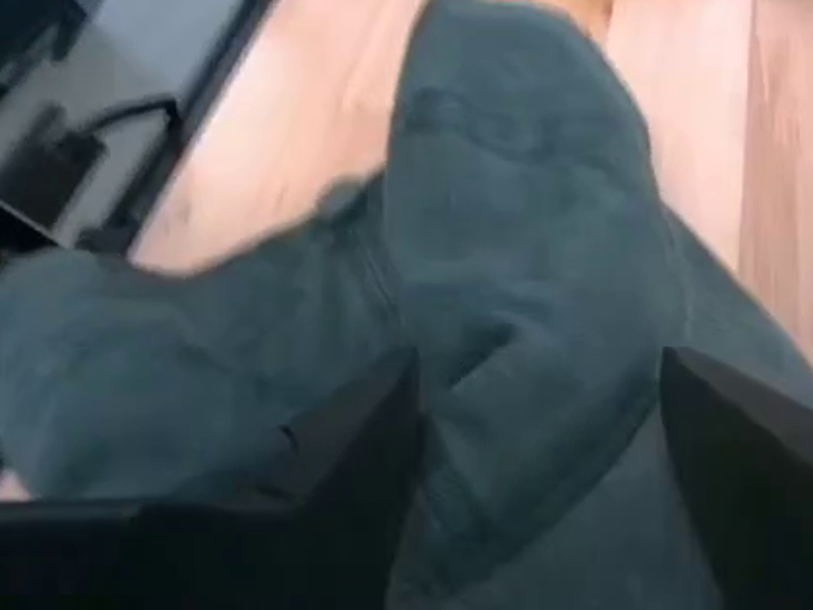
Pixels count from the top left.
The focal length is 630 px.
Looking down the gripper's axis, the fingertips are behind the hat seen at (163,378) by 1.6 cm.
The lateral offset of the hat seen at (163,378) from the gripper fingertips is 7.7 cm to the left.
